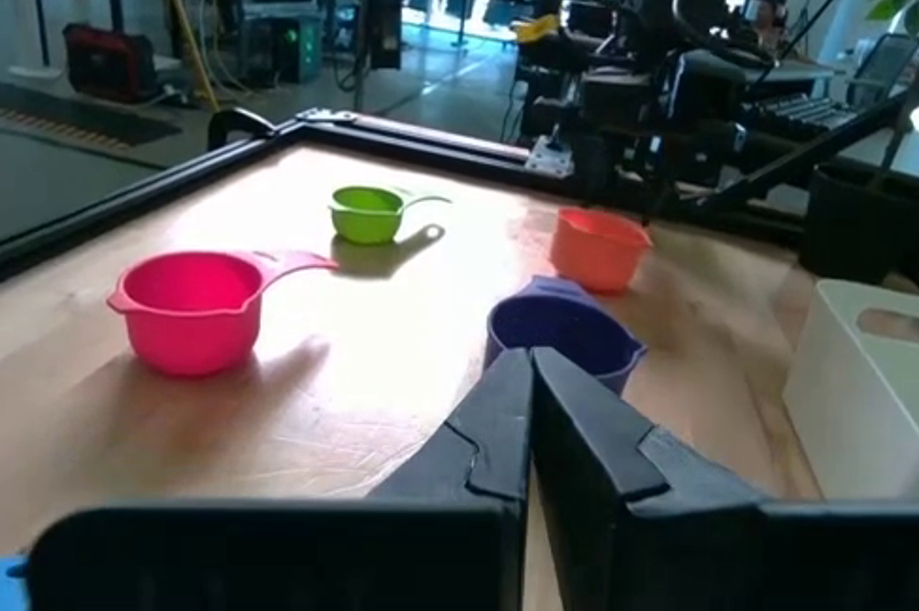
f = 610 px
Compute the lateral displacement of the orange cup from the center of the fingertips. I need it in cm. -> Right by 9.6 cm.
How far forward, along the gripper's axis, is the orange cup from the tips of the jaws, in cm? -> Roughly 40.0 cm.
